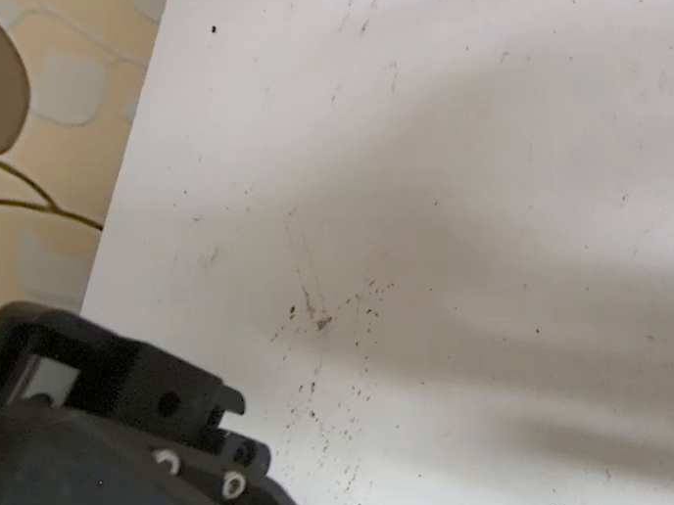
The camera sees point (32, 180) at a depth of 72cm.
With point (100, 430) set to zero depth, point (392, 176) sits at 21cm.
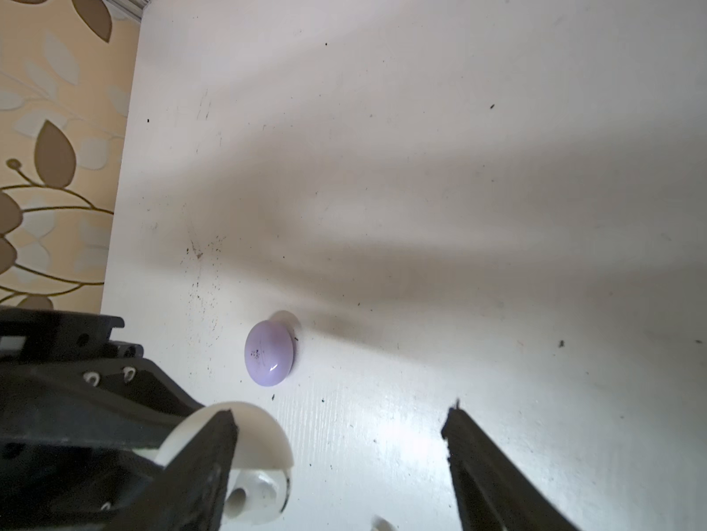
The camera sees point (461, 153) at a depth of 18cm.
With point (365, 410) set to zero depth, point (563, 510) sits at -6cm.
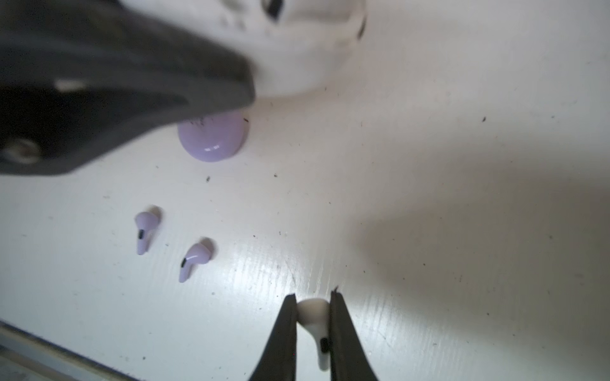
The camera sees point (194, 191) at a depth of 17cm.
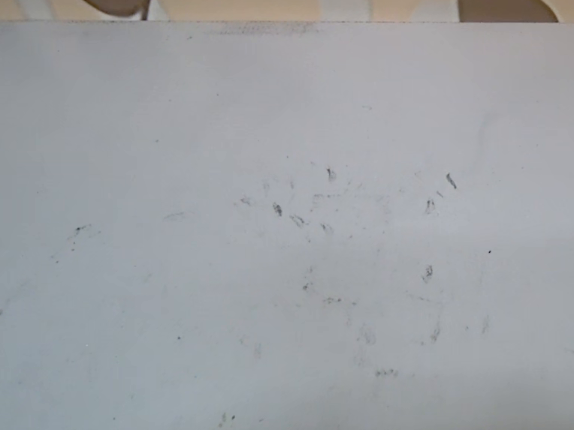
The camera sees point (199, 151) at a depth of 34cm.
